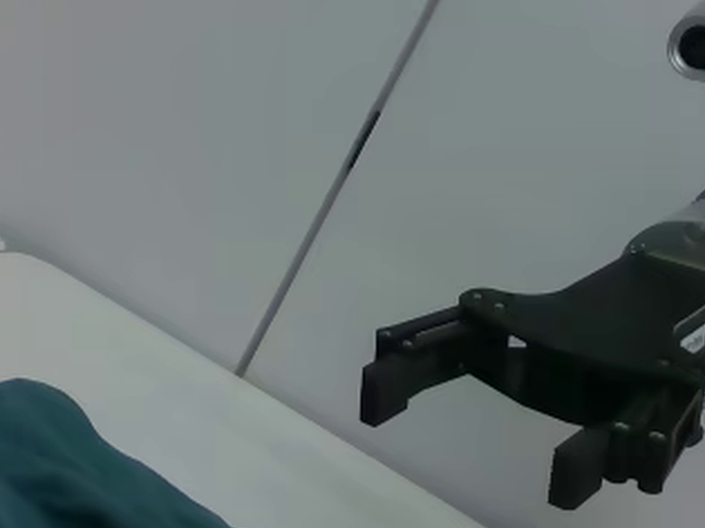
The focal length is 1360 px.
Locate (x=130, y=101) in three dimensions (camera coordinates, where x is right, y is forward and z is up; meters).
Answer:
(-0.149, 0.913, 0.110)

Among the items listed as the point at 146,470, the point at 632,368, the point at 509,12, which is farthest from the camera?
the point at 509,12

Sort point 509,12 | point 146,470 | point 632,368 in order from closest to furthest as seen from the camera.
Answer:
1. point 632,368
2. point 146,470
3. point 509,12

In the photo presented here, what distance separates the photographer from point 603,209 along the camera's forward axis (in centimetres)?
83.8

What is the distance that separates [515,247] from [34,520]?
392 millimetres

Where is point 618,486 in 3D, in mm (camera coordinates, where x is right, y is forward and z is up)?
(162, 847, -137)

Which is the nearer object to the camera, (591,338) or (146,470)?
(591,338)

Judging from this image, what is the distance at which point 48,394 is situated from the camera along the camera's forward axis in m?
0.66

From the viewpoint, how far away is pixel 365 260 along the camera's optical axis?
2.880 ft

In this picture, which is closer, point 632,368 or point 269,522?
point 632,368

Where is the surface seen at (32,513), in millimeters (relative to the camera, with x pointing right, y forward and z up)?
(-134, 565, -105)

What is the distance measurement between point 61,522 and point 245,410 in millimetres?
275

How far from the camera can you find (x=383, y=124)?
870mm

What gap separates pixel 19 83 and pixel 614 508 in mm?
485

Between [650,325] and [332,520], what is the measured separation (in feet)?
0.99

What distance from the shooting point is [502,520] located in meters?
0.87

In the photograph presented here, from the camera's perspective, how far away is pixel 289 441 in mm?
828

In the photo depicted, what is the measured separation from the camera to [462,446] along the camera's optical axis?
0.87 meters

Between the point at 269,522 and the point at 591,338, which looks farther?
the point at 269,522

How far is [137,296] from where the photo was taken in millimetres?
921

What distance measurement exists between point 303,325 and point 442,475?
5.17 inches

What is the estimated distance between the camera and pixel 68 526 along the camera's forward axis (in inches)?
22.45

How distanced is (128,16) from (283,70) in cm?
11.5
